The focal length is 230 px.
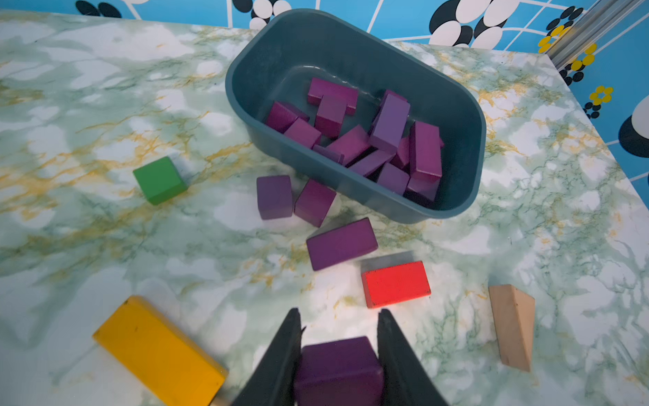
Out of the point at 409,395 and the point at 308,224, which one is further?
the point at 308,224

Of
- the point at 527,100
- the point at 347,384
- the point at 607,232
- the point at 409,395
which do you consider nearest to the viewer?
the point at 409,395

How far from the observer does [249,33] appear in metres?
0.304

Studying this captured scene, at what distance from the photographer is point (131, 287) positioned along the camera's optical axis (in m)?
0.195

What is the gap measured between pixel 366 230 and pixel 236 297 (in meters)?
0.126

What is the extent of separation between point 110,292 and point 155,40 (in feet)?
0.854

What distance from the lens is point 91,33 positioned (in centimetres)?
26.2

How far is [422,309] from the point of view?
22.7 centimetres

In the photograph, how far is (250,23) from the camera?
1.039 ft

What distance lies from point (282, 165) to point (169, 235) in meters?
0.118

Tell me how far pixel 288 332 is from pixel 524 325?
0.239 meters

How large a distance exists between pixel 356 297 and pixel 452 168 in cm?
16.4

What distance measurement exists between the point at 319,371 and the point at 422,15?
0.452 meters

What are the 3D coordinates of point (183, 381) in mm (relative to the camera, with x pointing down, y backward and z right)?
(113, -170, -96)

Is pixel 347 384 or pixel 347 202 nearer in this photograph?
pixel 347 384

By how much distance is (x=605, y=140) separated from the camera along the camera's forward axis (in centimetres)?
40.6

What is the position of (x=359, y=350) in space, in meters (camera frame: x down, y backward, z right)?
(0.053, -0.092, 0.014)

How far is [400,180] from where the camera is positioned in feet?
0.760

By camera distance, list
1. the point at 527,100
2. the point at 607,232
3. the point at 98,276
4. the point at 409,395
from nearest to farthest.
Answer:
the point at 409,395, the point at 98,276, the point at 607,232, the point at 527,100

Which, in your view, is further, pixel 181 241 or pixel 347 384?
pixel 181 241

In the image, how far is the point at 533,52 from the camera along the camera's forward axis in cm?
44.9

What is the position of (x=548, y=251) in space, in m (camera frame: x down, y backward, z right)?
(0.056, -0.273, 0.272)

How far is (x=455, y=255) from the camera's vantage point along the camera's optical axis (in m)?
0.251
